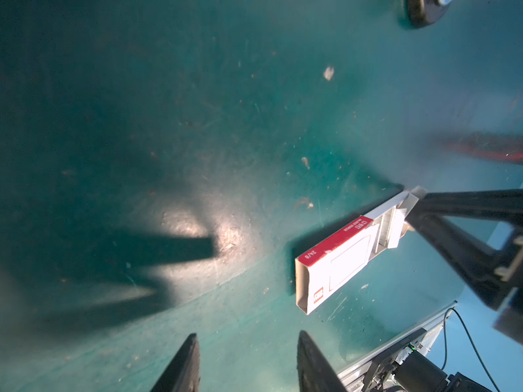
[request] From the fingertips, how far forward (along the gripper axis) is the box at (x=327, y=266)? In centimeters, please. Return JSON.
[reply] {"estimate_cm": 4.7}
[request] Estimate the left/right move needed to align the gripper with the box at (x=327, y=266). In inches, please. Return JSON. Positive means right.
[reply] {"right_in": 2.0}
